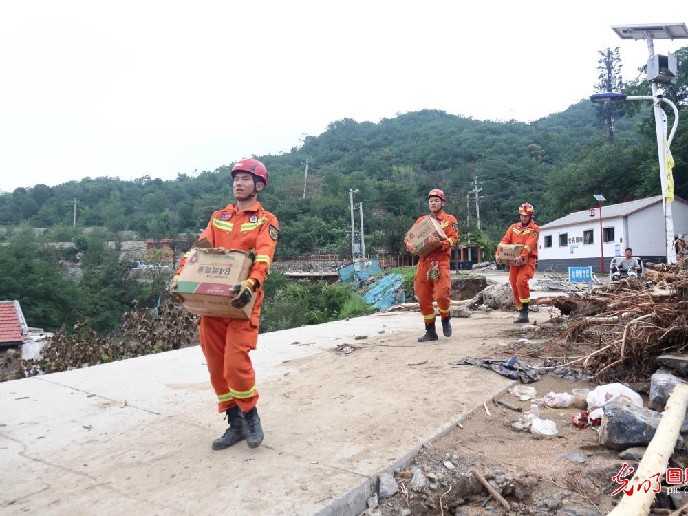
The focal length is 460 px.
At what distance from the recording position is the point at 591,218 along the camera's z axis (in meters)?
27.7

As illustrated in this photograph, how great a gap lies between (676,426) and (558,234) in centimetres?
3077

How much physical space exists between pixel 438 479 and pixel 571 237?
30527 mm

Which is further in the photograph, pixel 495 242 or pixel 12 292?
pixel 495 242

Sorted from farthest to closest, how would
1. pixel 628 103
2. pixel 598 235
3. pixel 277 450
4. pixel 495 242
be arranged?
1. pixel 495 242
2. pixel 628 103
3. pixel 598 235
4. pixel 277 450

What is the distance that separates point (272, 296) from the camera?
2902 cm

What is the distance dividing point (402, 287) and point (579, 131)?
55388mm

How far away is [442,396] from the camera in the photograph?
3.42 meters

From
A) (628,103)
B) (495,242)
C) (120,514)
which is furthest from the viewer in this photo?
(495,242)

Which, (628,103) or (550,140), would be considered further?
(550,140)

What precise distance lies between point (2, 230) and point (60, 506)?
176 feet

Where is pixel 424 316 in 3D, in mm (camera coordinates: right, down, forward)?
(1006, 731, 5728)

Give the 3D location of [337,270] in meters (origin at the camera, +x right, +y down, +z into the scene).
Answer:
(-0.56, 1.08, 38.75)

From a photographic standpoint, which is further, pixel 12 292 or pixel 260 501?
pixel 12 292

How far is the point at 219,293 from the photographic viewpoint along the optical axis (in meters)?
2.56

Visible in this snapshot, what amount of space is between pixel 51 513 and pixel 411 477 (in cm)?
170

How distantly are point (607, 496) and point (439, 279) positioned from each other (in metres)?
3.50

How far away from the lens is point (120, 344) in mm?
10456

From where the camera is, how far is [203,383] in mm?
4309

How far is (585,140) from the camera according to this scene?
60.7m

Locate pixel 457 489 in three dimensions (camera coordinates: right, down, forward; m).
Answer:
(0.57, 1.17, 2.30)

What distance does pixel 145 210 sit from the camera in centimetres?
6653

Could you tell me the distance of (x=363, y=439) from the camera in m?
2.70
